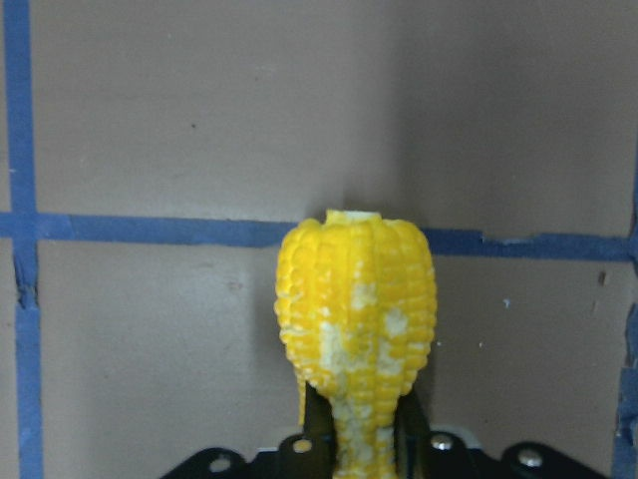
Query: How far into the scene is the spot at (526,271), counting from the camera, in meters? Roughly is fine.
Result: 0.18m
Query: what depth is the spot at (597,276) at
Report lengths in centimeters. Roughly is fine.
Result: 18cm
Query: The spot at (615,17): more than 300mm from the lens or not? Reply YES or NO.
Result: NO
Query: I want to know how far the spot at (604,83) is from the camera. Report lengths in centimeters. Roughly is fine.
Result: 18cm
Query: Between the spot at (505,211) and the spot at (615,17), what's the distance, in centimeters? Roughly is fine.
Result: 8cm
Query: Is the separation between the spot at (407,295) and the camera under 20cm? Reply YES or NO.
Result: YES
